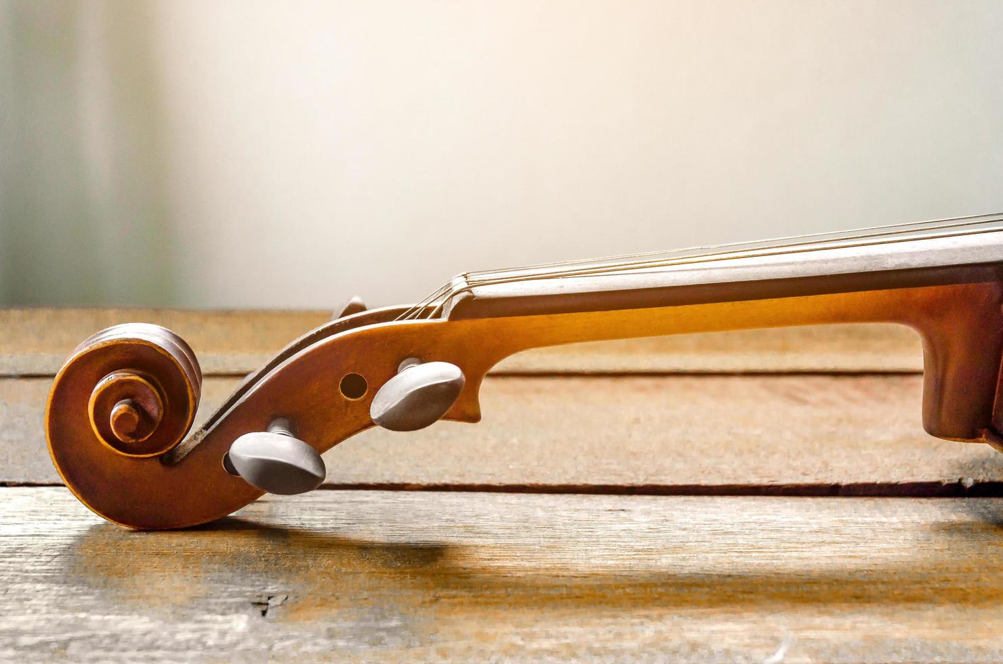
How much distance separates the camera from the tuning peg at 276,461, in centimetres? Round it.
22 cm.
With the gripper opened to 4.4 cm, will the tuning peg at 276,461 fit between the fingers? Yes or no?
Yes.
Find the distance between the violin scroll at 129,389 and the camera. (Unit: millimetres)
233 mm.
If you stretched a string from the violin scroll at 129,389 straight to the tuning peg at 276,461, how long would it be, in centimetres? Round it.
5 cm.
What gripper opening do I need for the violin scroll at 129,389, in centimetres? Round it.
4 cm.
